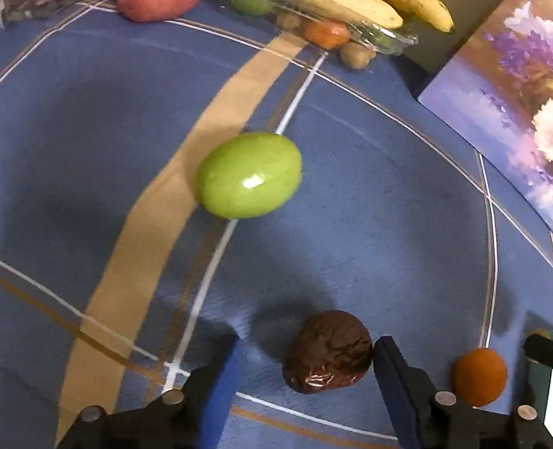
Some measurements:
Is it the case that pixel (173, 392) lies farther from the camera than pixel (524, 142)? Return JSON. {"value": false}
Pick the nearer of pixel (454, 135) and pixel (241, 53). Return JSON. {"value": "pixel (241, 53)"}
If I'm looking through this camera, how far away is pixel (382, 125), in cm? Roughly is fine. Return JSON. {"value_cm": 21}
